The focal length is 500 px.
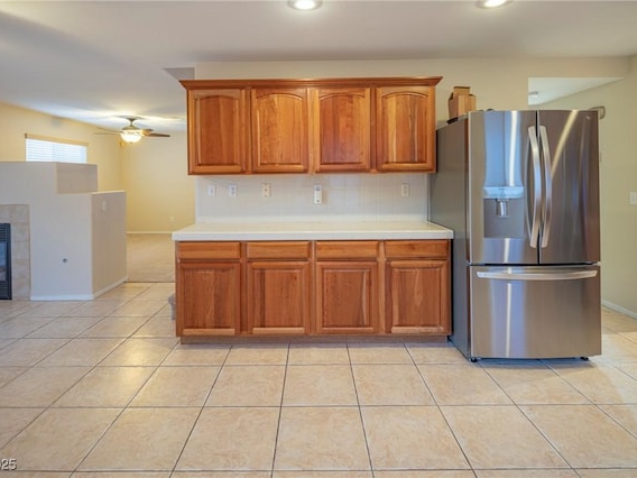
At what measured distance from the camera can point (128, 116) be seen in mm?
7866

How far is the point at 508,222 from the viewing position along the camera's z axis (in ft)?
10.9

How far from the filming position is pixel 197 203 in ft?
14.2

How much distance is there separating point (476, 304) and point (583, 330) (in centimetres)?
74

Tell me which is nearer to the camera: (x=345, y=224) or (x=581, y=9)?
(x=581, y=9)

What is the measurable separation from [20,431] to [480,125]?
317 cm

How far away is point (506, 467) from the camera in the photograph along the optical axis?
7.05ft

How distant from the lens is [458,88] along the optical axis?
3.87 m

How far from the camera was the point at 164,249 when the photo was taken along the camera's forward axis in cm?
907

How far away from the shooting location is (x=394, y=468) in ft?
7.04

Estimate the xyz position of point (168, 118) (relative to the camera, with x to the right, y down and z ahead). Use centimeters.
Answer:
(-254, -204, 838)

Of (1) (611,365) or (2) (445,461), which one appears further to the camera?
(1) (611,365)

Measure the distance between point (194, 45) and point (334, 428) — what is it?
9.67ft

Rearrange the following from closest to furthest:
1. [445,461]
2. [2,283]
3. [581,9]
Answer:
[445,461]
[581,9]
[2,283]

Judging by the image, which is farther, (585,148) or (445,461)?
(585,148)

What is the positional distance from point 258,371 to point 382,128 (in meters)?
2.09

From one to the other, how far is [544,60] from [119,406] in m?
4.23

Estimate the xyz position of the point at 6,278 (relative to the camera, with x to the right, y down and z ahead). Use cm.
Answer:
(-343, 44, 541)

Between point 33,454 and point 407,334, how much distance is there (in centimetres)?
252

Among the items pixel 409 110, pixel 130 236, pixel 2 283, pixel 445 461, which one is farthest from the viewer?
pixel 130 236

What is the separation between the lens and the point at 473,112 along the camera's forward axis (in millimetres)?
3262

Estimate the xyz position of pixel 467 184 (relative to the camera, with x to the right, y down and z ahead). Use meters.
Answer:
(1.00, -0.37, 3.36)

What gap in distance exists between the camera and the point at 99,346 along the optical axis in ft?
12.6
